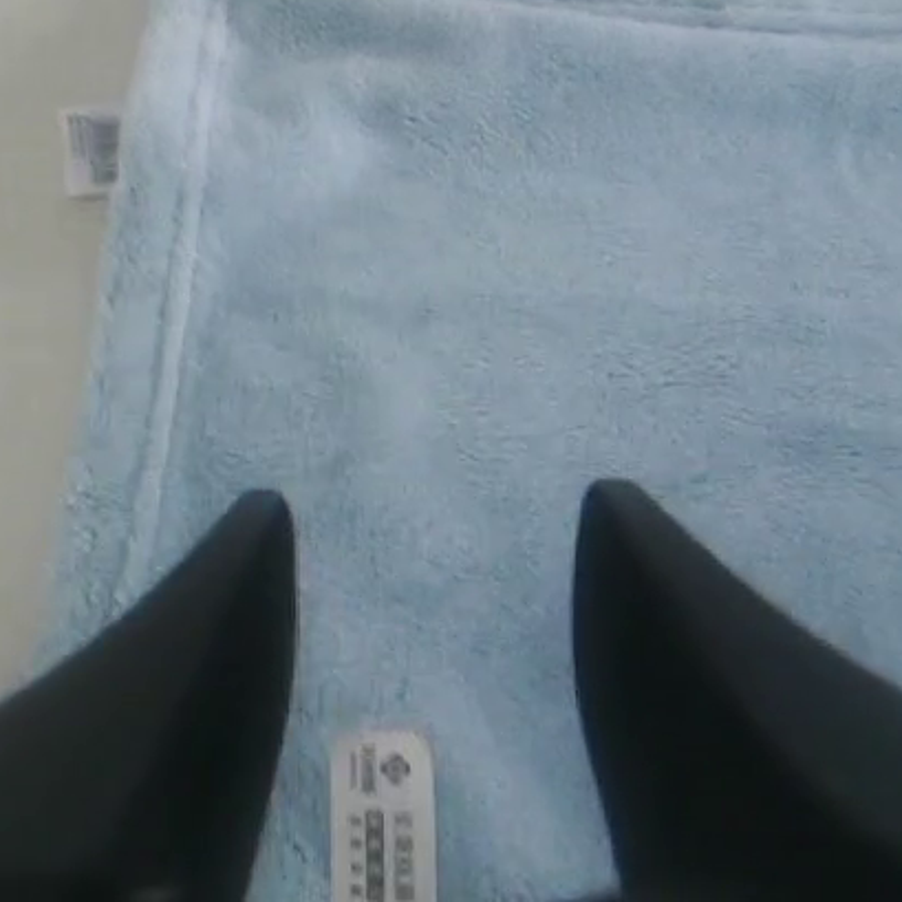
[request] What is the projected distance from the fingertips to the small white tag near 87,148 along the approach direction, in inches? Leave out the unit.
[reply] 7.9
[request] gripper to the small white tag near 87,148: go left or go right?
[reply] left
